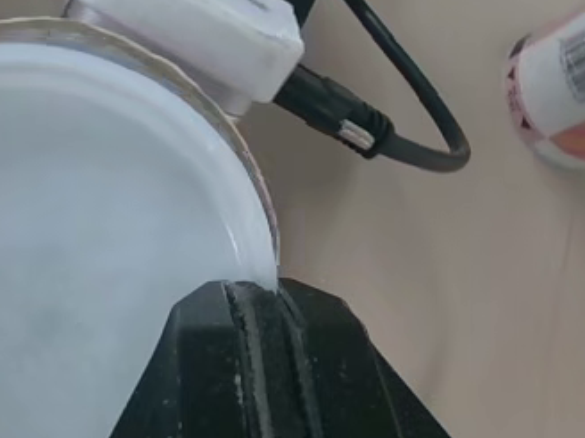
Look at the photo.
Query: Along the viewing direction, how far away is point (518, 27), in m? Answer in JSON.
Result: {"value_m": 0.329}
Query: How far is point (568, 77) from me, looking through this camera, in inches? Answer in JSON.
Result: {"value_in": 11.4}
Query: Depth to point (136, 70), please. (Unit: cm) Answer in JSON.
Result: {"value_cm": 9.2}
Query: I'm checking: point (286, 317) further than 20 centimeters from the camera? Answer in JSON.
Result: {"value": false}
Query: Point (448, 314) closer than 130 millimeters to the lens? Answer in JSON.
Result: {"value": false}
